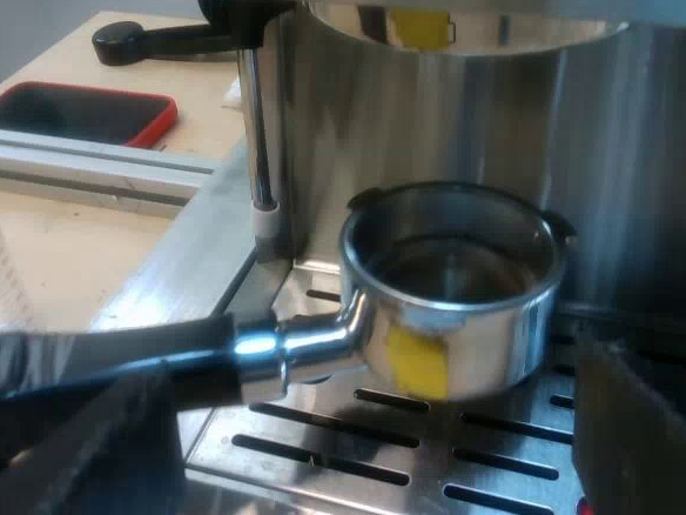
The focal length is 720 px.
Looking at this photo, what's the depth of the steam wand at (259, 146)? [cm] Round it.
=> 29
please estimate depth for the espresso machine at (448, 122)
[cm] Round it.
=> 27
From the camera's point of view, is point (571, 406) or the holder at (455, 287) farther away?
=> point (571, 406)
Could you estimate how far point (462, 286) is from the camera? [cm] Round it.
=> 21
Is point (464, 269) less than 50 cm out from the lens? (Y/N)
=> Y.
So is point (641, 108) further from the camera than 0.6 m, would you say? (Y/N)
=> N.
